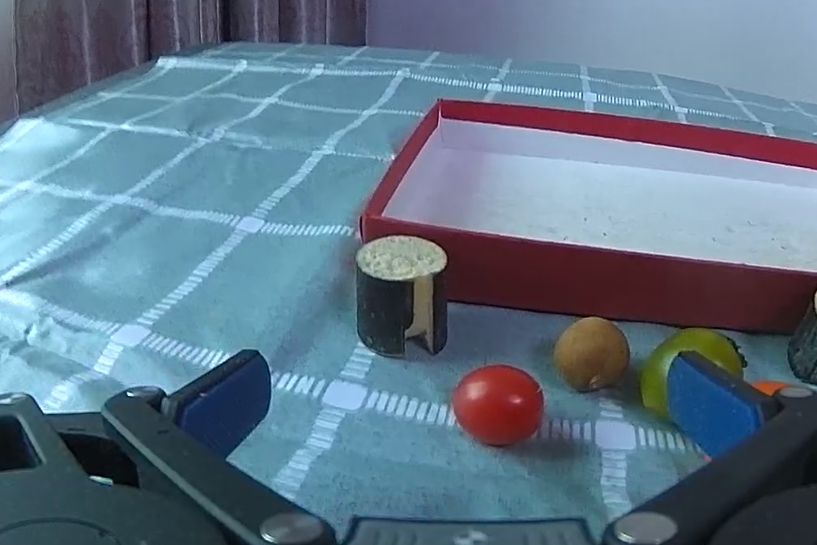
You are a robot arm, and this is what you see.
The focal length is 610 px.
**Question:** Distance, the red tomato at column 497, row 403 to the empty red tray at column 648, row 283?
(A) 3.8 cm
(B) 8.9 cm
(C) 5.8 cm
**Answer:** (B) 8.9 cm

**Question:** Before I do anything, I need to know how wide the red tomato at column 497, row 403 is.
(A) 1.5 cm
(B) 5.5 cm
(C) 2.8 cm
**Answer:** (C) 2.8 cm

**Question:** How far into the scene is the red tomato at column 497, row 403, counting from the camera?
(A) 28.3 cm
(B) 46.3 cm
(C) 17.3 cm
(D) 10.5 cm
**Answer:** (C) 17.3 cm

